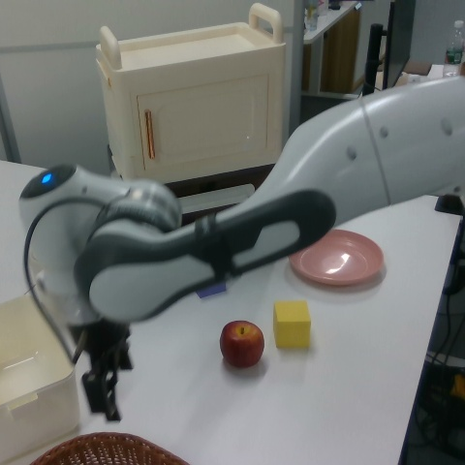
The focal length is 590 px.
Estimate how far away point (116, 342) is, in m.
0.746
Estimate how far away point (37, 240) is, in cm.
65.3
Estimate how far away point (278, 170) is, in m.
0.561
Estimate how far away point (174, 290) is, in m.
0.572
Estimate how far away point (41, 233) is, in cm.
64.5
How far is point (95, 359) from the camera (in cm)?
75.1
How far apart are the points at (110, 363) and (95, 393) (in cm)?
4.8
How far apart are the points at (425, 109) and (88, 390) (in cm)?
49.3
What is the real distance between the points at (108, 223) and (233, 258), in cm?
13.6
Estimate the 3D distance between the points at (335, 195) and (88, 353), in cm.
37.1
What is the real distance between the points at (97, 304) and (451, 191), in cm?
36.3
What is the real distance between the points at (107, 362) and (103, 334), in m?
0.048
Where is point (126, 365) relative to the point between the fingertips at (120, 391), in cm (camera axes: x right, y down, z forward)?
0.7, -3.0, 3.2
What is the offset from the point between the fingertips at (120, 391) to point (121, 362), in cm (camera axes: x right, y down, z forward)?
0.0, -3.5, 3.0
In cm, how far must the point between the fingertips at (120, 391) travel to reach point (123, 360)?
4.7
